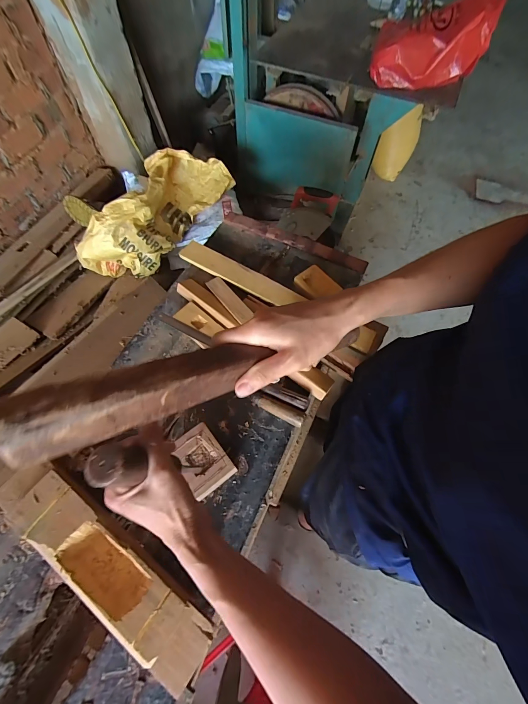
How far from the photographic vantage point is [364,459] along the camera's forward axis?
32.6 cm

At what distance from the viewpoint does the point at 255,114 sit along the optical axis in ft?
4.45

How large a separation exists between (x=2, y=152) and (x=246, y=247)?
40.59 inches

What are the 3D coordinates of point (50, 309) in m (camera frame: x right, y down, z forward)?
(-0.831, -0.166, 1.193)

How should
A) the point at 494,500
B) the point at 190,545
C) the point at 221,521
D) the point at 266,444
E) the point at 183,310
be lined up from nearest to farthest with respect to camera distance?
the point at 494,500 → the point at 190,545 → the point at 221,521 → the point at 266,444 → the point at 183,310

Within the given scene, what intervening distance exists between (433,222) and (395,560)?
191.4cm

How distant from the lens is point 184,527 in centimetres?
27.5

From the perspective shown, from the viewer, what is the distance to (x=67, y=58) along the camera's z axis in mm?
1091

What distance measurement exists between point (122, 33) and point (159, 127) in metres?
0.33

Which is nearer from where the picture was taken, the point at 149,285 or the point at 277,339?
the point at 277,339

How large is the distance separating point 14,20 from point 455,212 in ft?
6.79

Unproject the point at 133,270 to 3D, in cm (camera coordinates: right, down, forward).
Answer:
(-50.6, -31.7, 119.2)

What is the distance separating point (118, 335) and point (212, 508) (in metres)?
0.72

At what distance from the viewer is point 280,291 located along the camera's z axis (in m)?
0.68

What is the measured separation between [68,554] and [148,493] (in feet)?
1.06

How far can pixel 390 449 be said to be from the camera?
29.5cm

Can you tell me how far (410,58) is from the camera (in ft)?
3.00

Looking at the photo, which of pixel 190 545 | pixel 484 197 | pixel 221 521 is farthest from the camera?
pixel 484 197

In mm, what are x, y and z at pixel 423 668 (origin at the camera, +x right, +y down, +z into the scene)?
(475, 946, 916)

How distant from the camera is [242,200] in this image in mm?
1698

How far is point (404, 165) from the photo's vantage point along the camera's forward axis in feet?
6.09

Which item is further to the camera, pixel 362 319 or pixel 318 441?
pixel 318 441
